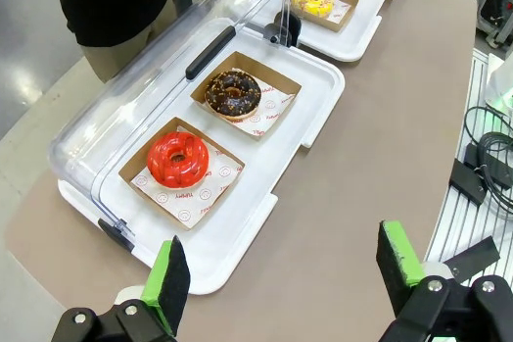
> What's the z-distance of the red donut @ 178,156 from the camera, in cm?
51.8 centimeters
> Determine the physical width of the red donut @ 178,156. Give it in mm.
90 millimeters
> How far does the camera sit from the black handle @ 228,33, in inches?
16.6 inches
